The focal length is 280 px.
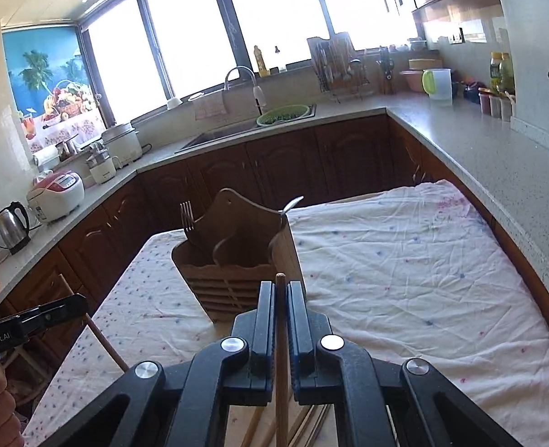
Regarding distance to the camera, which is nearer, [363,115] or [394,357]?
[394,357]

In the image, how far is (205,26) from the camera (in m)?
1.652

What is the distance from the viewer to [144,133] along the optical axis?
1.980 metres

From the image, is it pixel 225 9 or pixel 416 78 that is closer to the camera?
pixel 416 78

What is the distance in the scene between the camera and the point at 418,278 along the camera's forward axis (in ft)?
1.188

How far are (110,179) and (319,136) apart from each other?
1279 millimetres

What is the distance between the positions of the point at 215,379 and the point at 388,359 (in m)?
0.283

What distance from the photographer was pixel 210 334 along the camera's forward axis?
38.6 cm

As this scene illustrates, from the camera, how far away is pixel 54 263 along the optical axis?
909 mm

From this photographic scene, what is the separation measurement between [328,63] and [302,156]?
587mm

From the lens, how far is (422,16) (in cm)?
131.1

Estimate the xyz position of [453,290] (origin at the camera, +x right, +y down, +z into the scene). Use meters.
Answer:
(0.245, 0.094, 0.319)

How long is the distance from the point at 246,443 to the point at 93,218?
130.6cm

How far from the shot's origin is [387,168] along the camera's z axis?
128.8 cm

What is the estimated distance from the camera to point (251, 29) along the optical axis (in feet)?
5.334

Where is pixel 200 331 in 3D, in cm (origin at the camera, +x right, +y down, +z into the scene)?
(-11.3, 16.5, 39.7)

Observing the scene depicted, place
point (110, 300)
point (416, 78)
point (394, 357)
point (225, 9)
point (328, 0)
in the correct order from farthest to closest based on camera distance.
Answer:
point (225, 9) → point (328, 0) → point (416, 78) → point (110, 300) → point (394, 357)

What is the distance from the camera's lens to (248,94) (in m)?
1.699

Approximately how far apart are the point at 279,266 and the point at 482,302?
0.902 ft

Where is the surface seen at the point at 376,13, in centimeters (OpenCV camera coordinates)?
(68.2, -139.8, 138.8)

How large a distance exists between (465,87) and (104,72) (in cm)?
268.2

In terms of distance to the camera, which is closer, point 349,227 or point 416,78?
point 349,227

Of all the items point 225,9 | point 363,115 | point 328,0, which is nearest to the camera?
point 363,115
